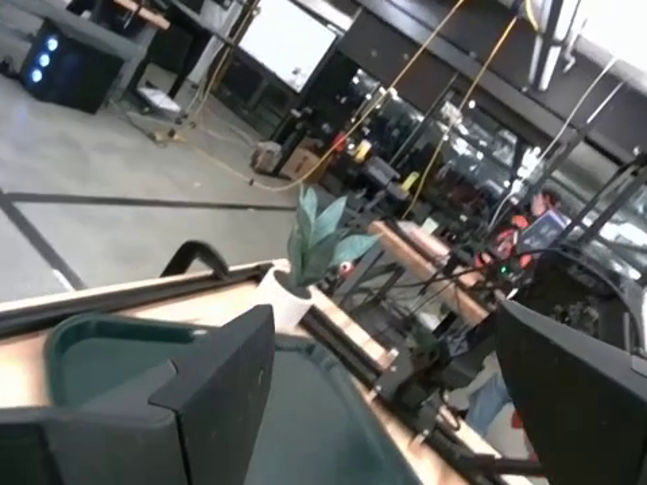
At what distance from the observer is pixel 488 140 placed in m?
4.532

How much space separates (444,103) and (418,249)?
3006 millimetres

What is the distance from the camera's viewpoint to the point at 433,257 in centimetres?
216.9

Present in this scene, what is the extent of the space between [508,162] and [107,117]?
377.0 centimetres

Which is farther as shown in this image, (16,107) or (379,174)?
(379,174)

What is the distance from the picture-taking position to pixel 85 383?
1.449ft

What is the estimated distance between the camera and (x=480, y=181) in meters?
4.603

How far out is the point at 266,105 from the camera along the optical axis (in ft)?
17.173

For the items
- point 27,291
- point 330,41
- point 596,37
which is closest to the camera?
point 27,291

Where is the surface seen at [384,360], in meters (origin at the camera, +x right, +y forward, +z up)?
(0.129, 0.905, -0.247)

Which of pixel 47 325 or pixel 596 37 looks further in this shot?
pixel 596 37

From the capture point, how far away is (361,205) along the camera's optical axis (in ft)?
13.208

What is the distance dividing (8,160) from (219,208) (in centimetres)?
136.0

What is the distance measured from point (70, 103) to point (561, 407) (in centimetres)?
369.5

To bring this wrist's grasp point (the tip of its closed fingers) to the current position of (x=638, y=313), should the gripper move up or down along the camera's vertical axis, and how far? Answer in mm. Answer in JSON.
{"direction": "down", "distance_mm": 66}

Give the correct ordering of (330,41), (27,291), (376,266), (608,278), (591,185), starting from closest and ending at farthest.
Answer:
(608,278) → (27,291) → (376,266) → (591,185) → (330,41)

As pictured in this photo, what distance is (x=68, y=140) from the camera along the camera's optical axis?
2775mm

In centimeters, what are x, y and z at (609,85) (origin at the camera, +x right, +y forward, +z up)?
(277.7, 408.1, 152.3)

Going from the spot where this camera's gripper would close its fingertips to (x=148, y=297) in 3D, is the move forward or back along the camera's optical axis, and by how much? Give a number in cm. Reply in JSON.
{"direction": "forward", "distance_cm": 49.3}

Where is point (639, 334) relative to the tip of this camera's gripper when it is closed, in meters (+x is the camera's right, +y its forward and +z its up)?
(0.359, 0.385, -0.089)

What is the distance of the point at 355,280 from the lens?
8.682ft

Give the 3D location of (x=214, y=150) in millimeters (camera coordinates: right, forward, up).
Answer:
(-1083, 4443, 925)

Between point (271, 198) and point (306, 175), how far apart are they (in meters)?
0.734

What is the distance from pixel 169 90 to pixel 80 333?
169.33 inches

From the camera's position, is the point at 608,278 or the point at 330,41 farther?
the point at 330,41

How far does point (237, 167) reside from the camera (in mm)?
4421

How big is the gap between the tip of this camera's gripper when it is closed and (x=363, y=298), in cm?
303.7
